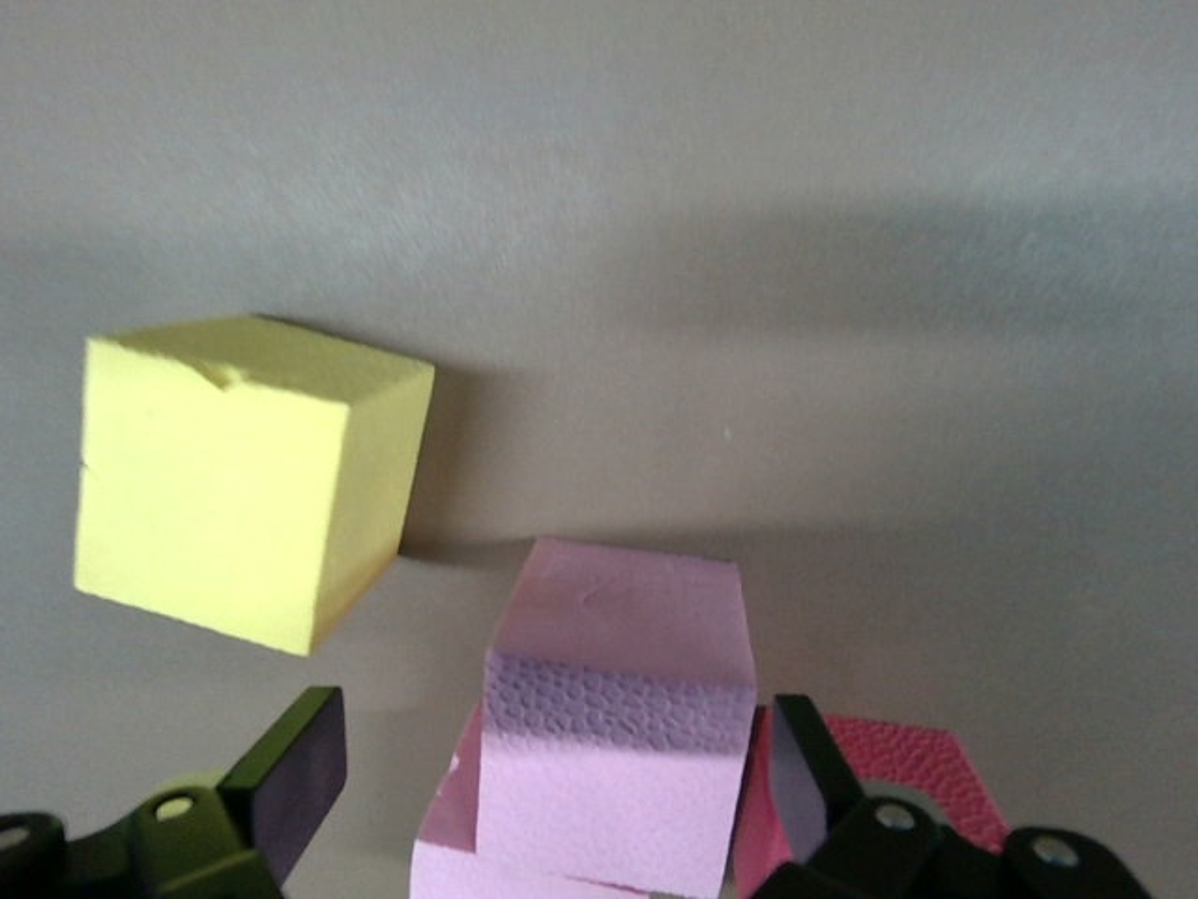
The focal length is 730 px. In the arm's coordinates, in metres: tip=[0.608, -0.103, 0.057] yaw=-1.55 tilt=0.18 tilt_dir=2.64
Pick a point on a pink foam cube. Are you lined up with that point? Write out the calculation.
Pink foam cube: pixel (618, 740)
Spot straight below the gripper: (559, 731)
Offset right in the picture ≈ 0.013 m
Offset up in the picture ≈ -0.001 m
Picture right, in the arm's axes = (cos(yaw), sin(yaw)) = (cos(-1.55), sin(-1.55)) = (0.021, -1.000)
Picture up, in the arm's axes = (-sin(yaw), cos(yaw)) = (1.000, 0.021)
Move = offset right × picture right + offset up × picture up = 0.013 × (0.021, -1.000) + (-0.001) × (1.000, 0.021) = (-0.001, -0.013) m
New position = tip + move = (0.608, -0.103) + (-0.001, -0.013) = (0.607, -0.116) m
Length of the move = √((-0.001)² + (-0.013)²) = 0.013 m
Lined up (within 0.02 m)? 0.013 < 0.02, so yes
